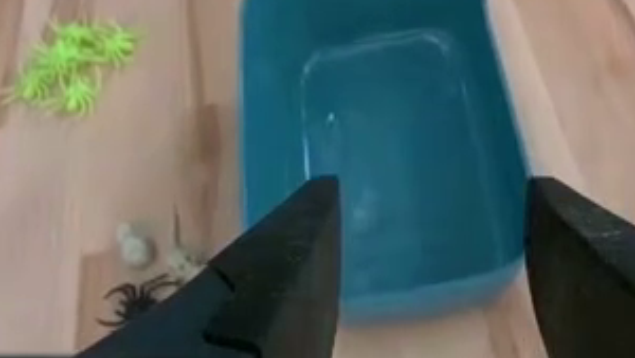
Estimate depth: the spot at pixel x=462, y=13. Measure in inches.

11.9 inches

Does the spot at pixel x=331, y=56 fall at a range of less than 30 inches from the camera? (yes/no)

yes

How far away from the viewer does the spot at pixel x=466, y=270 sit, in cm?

27.0 centimeters

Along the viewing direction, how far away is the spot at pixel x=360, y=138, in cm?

30.7 centimeters

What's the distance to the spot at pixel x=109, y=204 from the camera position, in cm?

32.6 centimeters

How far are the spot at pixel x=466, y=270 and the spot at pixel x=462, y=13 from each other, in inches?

4.5 inches

